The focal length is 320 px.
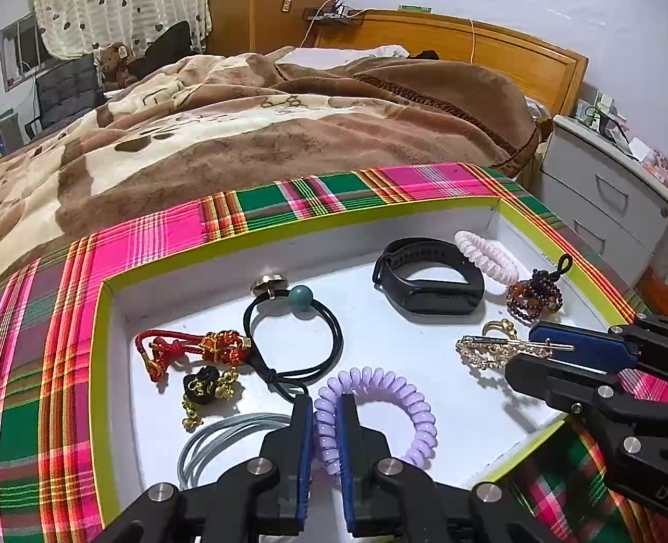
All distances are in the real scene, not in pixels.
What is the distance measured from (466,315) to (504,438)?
75mm

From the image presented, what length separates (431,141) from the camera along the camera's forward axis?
562 millimetres

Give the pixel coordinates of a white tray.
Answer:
(434, 353)

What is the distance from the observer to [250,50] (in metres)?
1.47

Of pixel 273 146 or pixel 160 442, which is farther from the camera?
pixel 273 146

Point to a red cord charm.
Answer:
(195,349)

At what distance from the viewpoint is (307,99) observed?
0.77 meters

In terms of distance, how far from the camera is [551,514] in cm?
8.9

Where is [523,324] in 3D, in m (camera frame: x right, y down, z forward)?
(0.119, 0.029, 0.173)

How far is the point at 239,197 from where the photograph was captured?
0.845ft

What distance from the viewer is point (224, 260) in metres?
0.17

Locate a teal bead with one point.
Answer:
(301, 297)

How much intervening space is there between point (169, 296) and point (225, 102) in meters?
0.78

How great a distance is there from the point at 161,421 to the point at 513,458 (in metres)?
0.15

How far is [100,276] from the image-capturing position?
184 mm

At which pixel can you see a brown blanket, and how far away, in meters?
(225, 128), 0.555 meters

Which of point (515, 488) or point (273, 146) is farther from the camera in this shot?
point (273, 146)

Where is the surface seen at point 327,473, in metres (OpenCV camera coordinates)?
(-0.002, 0.079, 0.108)

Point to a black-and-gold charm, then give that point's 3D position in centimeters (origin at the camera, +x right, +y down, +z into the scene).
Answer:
[205,388], at (-5.3, 4.7, 11.8)

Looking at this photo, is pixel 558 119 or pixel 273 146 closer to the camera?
pixel 273 146

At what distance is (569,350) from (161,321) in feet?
0.70

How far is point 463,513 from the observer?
2.21 inches

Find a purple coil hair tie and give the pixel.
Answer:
(403, 388)
